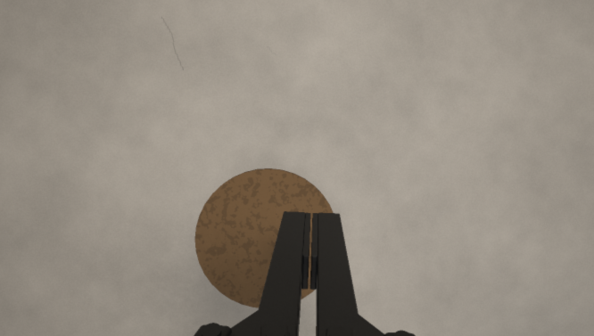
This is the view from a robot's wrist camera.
Operator: Using depth, how far is the spot at column 151, row 278 from the spot at column 353, row 67?
Robot: approximately 18 centimetres
Operator: Camera-to-coaster seen at column 250, row 229 range?
Robot: approximately 23 centimetres
Operator: What is the Euclidean distance between the spot at column 298, row 208 and the coaster seen at column 250, row 229?
Robot: approximately 3 centimetres
Operator: What depth does the camera see the spot at column 584, row 36 at?
Robot: approximately 22 centimetres
Operator: What is the distance between the spot at column 584, row 36 and the spot at column 517, row 329, measured point to point?
Robot: approximately 20 centimetres
